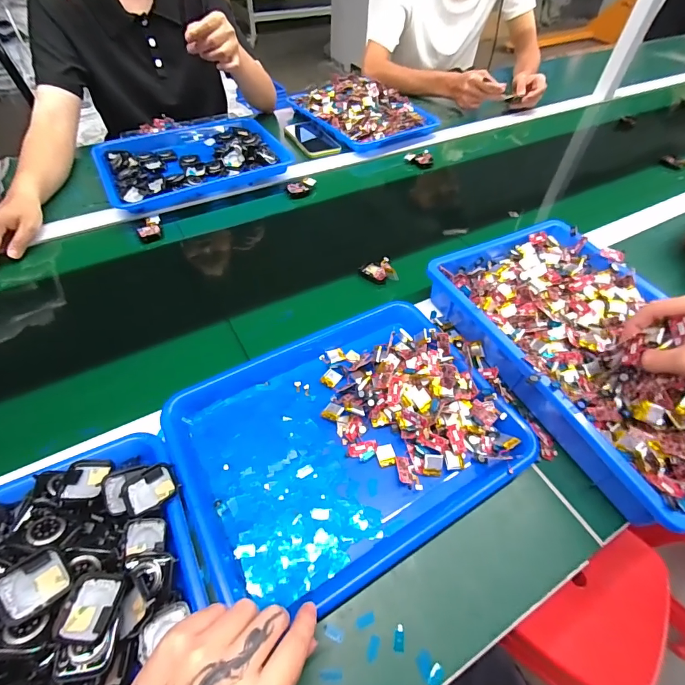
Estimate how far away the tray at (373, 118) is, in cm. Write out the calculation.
Edge pixels: (290, 99), (439, 124)
Physical size: about 35.6 cm
Apparent size = sqrt((439 - 290)^2 + (124 - 99)^2) = 151 px
Focal length: about 380 px
Distance = focal length * physical size / apparent size = 380 * 35.6 / 151 = 89.6 cm
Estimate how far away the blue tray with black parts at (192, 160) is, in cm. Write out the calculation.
Edge pixels: (105, 197), (285, 146)
Physical size: about 36.7 cm
Apparent size = sqrt((285 - 105)^2 + (197 - 146)^2) = 187 px
Distance = focal length * physical size / apparent size = 380 * 36.7 / 187 = 74.6 cm
